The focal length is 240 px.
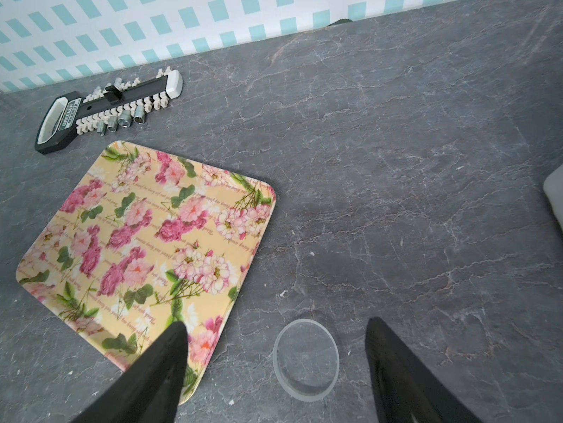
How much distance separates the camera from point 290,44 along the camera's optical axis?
1.314 ft

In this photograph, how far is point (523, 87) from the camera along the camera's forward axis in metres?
0.278

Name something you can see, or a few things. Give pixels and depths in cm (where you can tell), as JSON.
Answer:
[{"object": "clear round lid", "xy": [305, 359]}, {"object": "tray", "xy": [145, 226], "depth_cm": 29.7}]

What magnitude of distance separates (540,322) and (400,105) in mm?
239

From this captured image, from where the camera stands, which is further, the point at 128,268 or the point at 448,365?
the point at 128,268

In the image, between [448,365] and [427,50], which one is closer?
[448,365]

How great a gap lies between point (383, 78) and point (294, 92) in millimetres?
123

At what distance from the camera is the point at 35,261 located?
0.309 metres

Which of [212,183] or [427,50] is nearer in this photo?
[212,183]

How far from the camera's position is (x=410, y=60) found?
330 millimetres

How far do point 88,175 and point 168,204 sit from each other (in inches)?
6.11

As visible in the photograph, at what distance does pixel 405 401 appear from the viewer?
0.238 ft

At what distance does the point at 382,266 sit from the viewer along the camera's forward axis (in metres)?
0.231

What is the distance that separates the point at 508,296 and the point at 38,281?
511 mm

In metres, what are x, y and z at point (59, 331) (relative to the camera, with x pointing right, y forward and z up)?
(-0.259, 0.269, -0.130)

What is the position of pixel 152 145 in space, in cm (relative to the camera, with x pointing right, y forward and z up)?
(-20.5, 36.6, 9.8)

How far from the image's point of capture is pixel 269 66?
0.388 meters

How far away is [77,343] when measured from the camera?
0.259 metres
